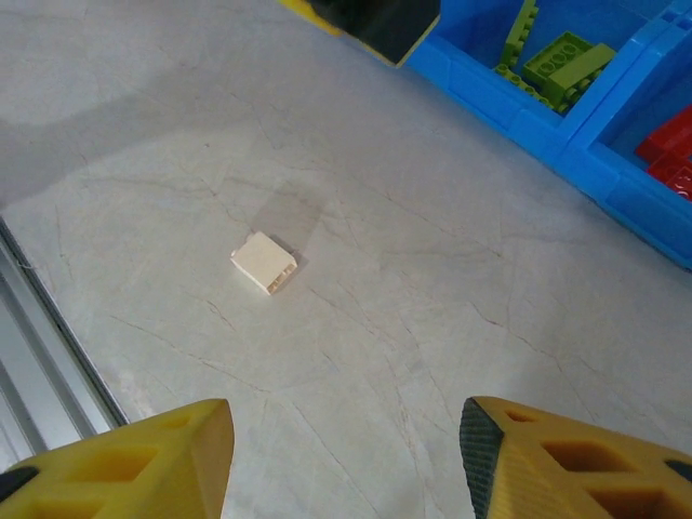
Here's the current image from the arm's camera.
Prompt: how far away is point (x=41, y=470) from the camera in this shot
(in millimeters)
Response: 62 mm

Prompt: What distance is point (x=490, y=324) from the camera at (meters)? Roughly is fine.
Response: 0.30 m

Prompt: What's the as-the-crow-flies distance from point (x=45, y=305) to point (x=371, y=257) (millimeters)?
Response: 260 mm

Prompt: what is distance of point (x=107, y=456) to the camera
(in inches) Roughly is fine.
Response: 3 in

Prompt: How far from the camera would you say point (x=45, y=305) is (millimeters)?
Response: 333 mm

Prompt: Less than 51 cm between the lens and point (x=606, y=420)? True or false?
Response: true

